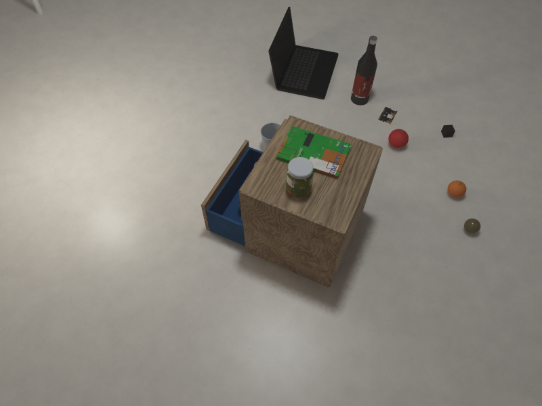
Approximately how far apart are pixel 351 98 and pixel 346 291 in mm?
873

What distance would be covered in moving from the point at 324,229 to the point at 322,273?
0.800 feet

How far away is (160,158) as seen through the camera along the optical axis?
67.98 inches

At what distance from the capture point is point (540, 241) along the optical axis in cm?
153.0

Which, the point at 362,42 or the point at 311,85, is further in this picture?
the point at 362,42

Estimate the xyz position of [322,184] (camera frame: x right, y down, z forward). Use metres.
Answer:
(0.141, -0.051, 1.239)

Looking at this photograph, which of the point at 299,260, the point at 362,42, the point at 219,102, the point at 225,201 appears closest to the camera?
the point at 299,260

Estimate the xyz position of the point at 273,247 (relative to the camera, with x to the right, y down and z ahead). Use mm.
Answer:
(7, 137, 1387)

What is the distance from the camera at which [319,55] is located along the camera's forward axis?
2.06m

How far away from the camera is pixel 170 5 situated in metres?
2.29

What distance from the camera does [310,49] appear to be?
2.08 meters

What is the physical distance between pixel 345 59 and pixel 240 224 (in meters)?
1.07

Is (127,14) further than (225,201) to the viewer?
Yes

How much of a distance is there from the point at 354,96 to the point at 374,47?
238mm

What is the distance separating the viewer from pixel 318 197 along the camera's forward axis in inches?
47.83

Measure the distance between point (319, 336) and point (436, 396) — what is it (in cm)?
35.8

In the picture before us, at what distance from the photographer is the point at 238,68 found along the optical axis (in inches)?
79.50

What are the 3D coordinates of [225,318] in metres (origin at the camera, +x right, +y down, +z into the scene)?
(-0.138, 0.353, 1.374)

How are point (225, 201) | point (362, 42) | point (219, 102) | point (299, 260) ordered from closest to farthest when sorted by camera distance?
point (299, 260) → point (225, 201) → point (219, 102) → point (362, 42)

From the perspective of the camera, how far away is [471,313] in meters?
1.39

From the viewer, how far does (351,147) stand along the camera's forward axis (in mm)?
1315

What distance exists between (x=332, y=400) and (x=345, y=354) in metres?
0.13

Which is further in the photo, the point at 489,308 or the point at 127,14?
the point at 127,14
